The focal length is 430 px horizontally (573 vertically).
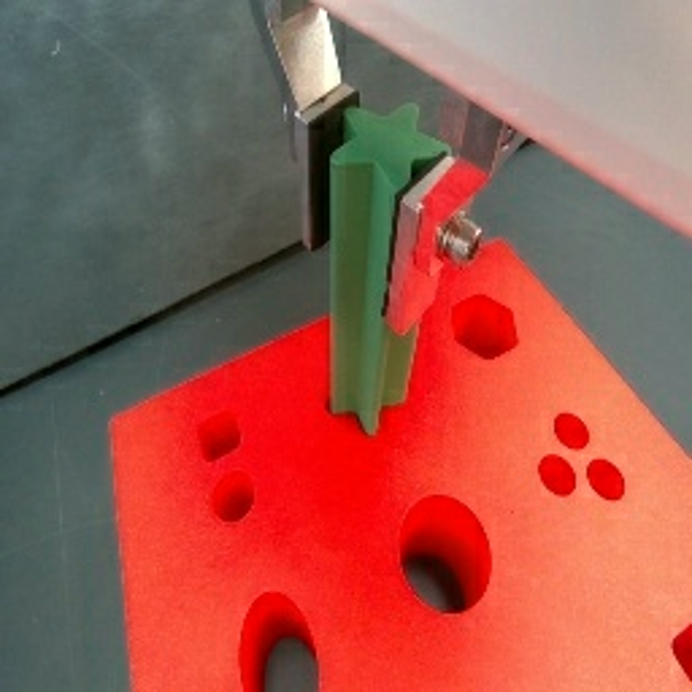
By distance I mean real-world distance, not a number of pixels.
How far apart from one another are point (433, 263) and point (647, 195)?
0.180ft

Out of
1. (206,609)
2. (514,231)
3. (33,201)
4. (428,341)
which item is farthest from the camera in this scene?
(514,231)

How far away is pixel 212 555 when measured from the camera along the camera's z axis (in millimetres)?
167

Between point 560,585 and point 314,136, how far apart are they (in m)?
0.15

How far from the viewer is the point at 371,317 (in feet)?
0.49

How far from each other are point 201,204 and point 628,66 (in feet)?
0.93

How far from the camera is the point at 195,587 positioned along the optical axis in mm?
161

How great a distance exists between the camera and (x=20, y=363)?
10.68 inches

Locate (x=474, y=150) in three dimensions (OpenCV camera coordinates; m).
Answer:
(0.032, -0.035, 0.099)

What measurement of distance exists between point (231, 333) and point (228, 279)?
0.04 m

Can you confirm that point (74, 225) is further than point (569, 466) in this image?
Yes

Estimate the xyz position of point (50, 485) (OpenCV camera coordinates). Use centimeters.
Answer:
(-16.5, 5.9, 24.0)

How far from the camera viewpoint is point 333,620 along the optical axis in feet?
0.50

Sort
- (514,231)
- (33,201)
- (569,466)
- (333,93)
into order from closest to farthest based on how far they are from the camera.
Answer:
(333,93), (569,466), (33,201), (514,231)

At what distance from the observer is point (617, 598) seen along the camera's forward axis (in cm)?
15.2

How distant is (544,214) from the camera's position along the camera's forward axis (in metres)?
0.35

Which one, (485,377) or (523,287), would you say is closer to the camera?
(485,377)

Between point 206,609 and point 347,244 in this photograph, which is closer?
point 347,244

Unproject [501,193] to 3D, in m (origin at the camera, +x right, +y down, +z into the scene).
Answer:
(0.142, -0.101, 0.366)

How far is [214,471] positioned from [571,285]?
10.46 inches

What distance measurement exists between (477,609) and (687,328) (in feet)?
0.79

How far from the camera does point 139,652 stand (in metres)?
0.15

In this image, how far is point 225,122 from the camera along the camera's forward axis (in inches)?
11.96
